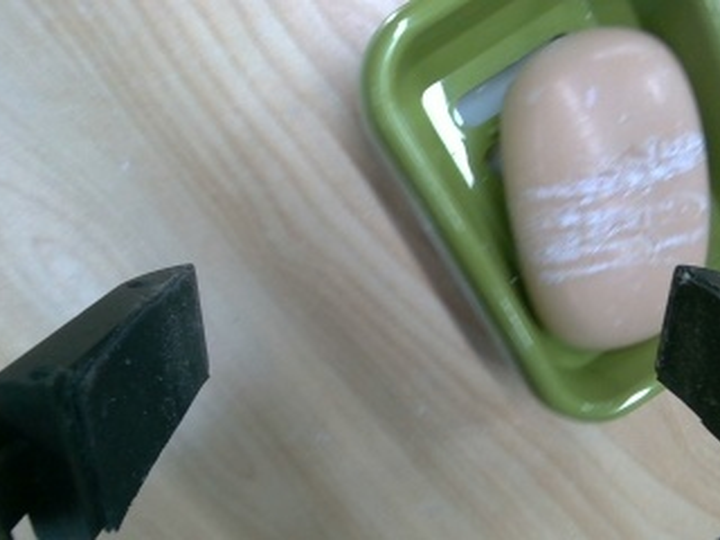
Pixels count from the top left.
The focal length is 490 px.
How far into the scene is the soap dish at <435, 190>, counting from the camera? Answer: The scene depth at the soap dish at <435, 190> is 12.4 centimetres.
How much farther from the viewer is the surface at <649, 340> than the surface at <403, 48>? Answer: Along the optical axis, the surface at <649, 340> is offset behind the surface at <403, 48> by 2.9 centimetres.
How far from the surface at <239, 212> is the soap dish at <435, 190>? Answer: Straight-line distance, the soap dish at <435, 190> to the surface at <239, 212>: 6.7 centimetres.
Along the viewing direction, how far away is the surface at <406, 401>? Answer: The surface at <406, 401> is at a depth of 17.4 centimetres.
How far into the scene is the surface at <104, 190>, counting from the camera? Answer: Looking through the camera, the surface at <104, 190> is about 15.7 centimetres away.
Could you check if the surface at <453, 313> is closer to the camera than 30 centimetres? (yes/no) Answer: yes
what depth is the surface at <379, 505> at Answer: Measured from the camera, the surface at <379, 505> is 18.2 centimetres away.
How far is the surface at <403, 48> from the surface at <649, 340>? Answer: Straight-line distance, the surface at <403, 48> to the surface at <649, 340>: 11.4 centimetres.
